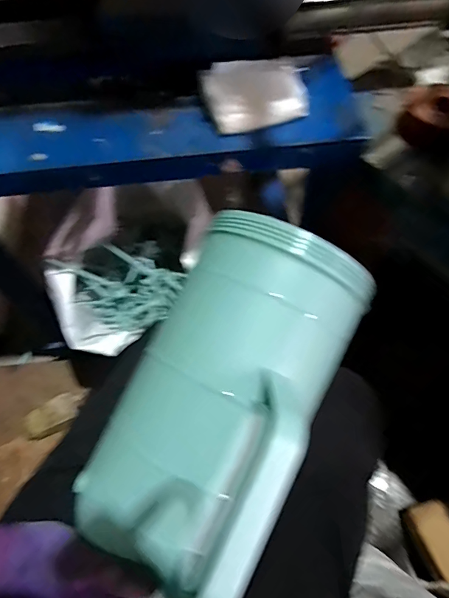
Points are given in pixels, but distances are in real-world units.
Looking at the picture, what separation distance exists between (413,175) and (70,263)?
59.8 cm

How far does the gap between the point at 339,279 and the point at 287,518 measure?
22.2 cm

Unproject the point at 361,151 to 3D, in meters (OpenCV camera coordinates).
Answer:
(0.202, -0.219, 0.611)

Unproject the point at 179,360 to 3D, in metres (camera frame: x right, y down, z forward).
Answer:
(-0.036, 0.049, 0.334)

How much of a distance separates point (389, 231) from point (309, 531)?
1.475 feet

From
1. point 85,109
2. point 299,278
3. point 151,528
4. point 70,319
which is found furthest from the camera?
point 70,319

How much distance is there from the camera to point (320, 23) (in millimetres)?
550

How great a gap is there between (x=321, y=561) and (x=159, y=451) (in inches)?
7.52

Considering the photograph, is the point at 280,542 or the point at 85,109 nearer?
the point at 280,542

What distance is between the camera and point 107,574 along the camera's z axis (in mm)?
277

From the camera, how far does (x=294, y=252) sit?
0.34 meters

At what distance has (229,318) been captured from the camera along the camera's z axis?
329 millimetres

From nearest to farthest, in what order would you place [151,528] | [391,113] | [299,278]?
[151,528], [299,278], [391,113]

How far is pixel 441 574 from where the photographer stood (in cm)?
81.9

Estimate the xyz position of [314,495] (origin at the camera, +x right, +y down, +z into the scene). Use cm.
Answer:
(8.4, 18.3, 38.5)

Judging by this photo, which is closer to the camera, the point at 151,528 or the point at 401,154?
the point at 151,528

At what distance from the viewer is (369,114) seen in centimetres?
64.9

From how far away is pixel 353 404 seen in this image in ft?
1.30

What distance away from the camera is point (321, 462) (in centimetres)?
38.9

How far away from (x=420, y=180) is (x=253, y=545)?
21.49 inches

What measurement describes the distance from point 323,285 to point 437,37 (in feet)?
2.14

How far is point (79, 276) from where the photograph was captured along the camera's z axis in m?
0.77

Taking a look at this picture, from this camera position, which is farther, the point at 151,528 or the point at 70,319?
the point at 70,319
